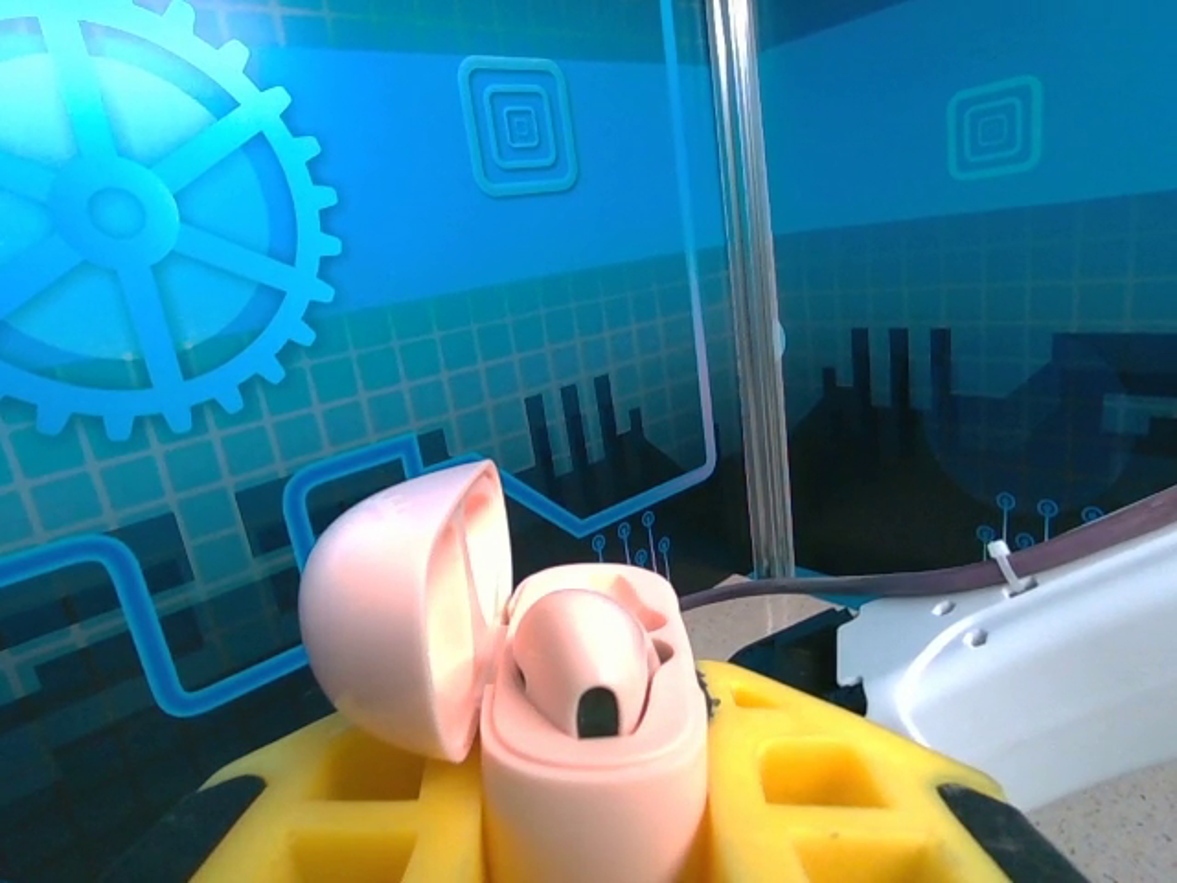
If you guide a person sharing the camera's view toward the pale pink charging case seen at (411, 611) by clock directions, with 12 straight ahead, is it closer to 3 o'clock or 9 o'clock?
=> 9 o'clock
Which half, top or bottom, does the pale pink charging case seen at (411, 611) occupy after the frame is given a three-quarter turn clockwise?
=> bottom
